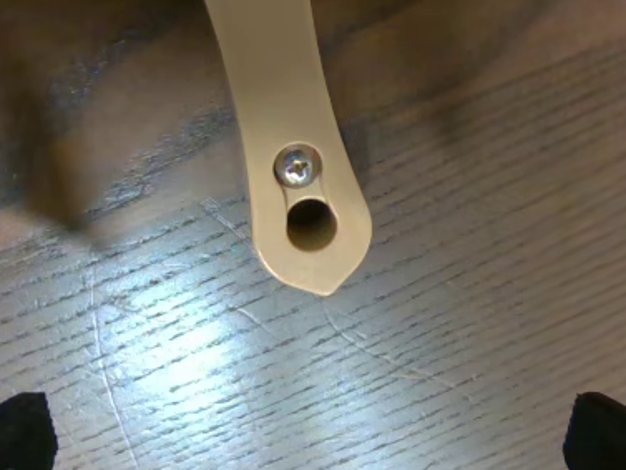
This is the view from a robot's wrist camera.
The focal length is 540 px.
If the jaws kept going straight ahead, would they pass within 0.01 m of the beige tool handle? no
